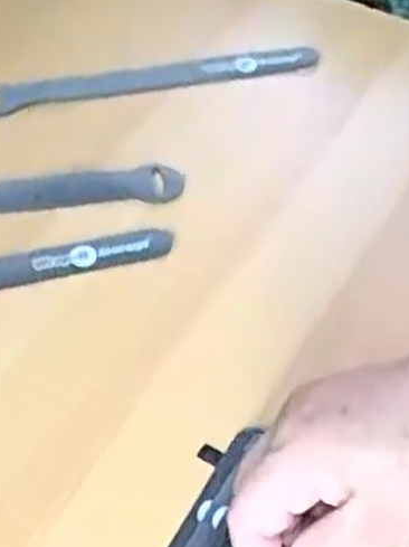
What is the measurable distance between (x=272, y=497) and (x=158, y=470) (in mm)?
72

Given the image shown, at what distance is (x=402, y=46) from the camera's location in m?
0.536

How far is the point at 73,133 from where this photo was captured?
1.596ft

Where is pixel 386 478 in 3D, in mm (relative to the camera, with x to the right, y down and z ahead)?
(58, 66, 278)

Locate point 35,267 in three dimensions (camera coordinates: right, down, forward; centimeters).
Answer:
(-8.0, -0.2, 41.2)

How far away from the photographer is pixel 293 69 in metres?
0.522

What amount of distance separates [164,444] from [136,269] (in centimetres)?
9.6

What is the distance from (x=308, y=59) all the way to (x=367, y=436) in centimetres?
30.1

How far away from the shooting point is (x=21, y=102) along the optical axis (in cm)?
49.0

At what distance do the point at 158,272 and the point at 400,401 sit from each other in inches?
6.68

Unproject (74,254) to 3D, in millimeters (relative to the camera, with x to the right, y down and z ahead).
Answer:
(-62, -9, 416)

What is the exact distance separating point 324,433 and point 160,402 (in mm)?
107

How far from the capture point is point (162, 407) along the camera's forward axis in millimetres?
375

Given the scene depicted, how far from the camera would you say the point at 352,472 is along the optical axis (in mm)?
280

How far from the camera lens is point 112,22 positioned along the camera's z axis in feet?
2.116

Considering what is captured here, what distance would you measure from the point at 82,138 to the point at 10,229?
76 mm

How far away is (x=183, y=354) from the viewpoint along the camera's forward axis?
1.314ft

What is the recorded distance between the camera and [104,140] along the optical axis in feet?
1.597
